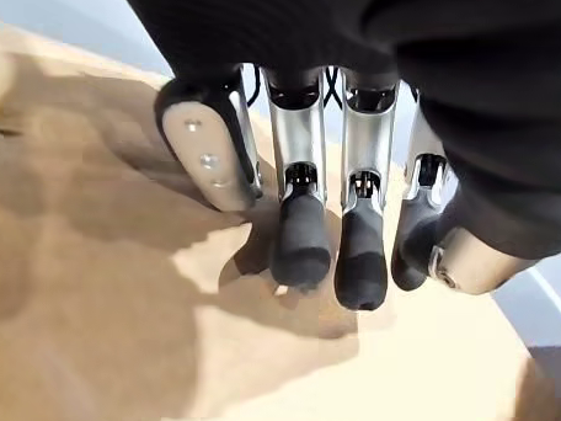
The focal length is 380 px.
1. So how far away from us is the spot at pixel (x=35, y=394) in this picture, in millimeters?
81 millimeters
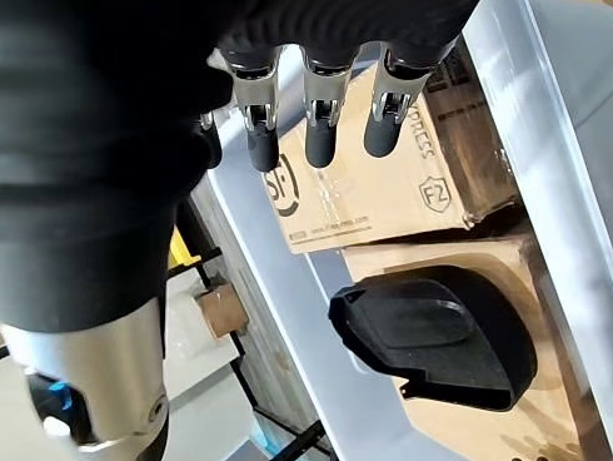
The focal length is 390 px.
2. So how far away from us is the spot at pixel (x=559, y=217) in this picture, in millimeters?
200 millimeters
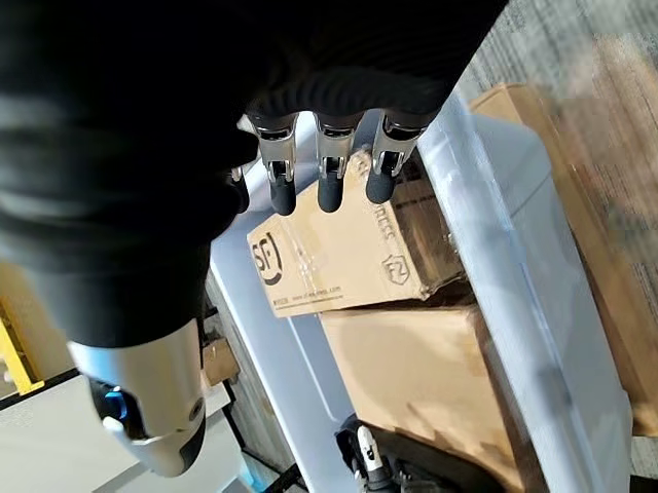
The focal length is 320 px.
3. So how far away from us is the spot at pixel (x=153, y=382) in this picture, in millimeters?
66 millimeters
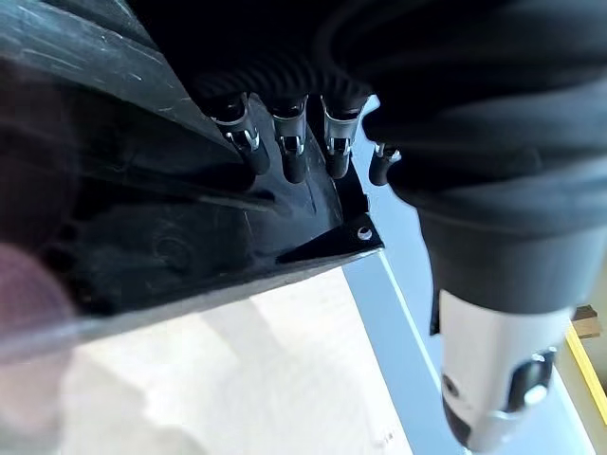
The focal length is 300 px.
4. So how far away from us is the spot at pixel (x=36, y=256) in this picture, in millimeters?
93 millimeters
